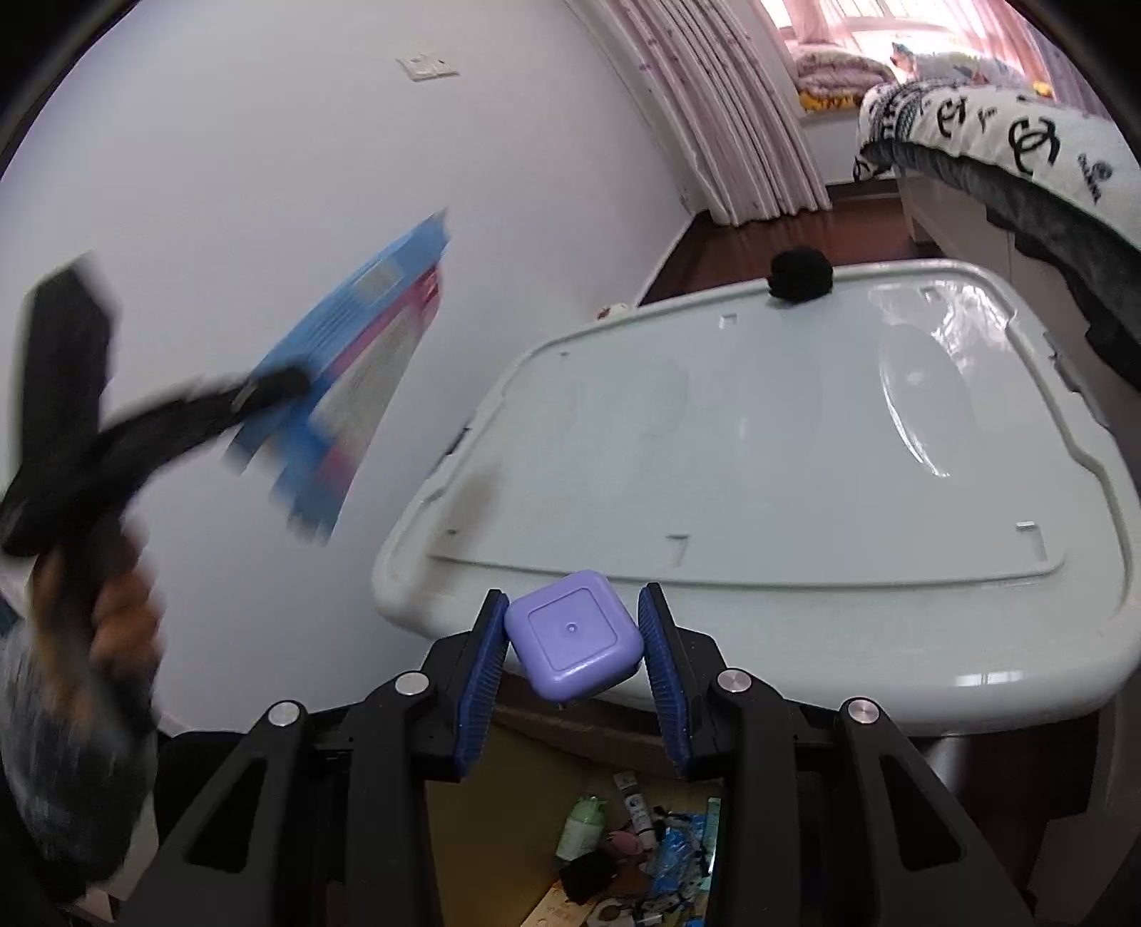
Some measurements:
If y coordinates were measured upward from the bottom edge of the photo, which of the lid or the black fuzzy ball would have the larger y?
=> the black fuzzy ball
Should someone behind the camera, looking the same way, grab the lid with their right or left hand to avoid reaching across their body?
=> right
To centre the lid by trimming the frame, which side should I trim, right or left?
=> left
